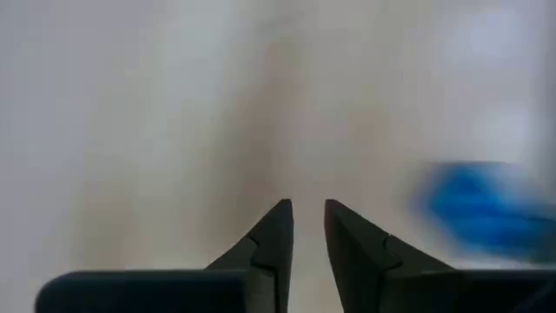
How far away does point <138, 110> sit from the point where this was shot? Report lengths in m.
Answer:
0.108
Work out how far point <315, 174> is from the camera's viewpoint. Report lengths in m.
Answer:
0.125
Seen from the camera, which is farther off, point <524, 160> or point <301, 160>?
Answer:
point <524, 160>
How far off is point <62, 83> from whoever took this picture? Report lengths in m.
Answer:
0.101
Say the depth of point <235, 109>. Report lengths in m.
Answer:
0.116
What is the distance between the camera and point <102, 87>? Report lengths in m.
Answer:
0.104
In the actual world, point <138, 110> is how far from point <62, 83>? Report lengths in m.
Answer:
0.027
